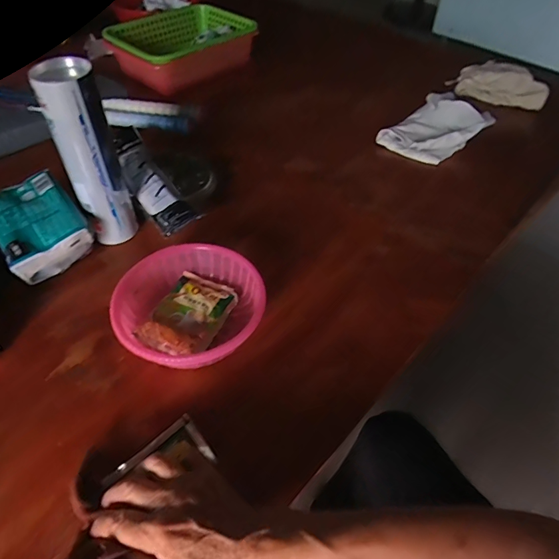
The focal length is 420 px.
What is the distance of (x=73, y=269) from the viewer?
1.870 ft

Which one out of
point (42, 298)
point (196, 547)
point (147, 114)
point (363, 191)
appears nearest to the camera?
point (196, 547)

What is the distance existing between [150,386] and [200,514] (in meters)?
0.178

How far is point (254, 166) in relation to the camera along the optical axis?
72.0 cm

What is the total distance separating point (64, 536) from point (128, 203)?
404 millimetres

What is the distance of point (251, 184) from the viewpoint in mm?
662

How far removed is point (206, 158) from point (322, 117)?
36.1 centimetres

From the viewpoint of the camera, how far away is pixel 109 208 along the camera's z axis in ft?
1.864

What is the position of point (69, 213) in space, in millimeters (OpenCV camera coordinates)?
(-271, -85, 549)

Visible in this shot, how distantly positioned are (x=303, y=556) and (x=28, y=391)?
33.2 cm

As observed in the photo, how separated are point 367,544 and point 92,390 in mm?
314

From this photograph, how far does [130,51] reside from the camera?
2.858 ft

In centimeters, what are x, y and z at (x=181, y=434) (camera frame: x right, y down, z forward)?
(-9.8, 15.4, 42.3)

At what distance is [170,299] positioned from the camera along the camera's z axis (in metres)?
0.520

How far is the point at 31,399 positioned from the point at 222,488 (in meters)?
0.241

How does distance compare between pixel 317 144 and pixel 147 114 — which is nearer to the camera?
pixel 147 114

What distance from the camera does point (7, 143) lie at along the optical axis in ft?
2.442

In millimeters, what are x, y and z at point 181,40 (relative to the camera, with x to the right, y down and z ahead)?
(-237, -578, 1025)

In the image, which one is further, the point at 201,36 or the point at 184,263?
the point at 201,36

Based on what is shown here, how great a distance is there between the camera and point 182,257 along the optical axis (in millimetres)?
546

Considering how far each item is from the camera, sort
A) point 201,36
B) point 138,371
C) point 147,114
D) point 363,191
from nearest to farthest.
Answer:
point 138,371 < point 363,191 < point 147,114 < point 201,36

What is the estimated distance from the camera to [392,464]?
561 mm

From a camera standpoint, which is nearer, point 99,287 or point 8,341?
point 8,341
